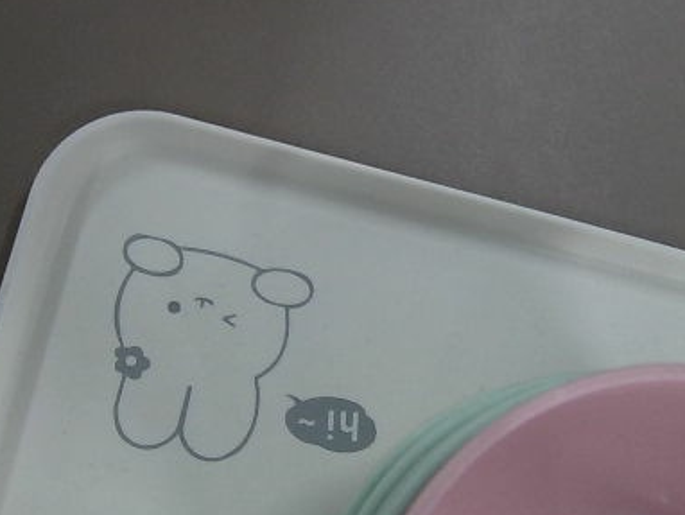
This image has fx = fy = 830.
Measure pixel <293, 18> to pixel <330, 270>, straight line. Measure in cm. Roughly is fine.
9
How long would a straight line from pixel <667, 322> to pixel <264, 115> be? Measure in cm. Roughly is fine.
15
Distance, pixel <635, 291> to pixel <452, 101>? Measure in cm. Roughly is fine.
9
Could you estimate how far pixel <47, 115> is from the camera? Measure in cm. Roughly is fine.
26
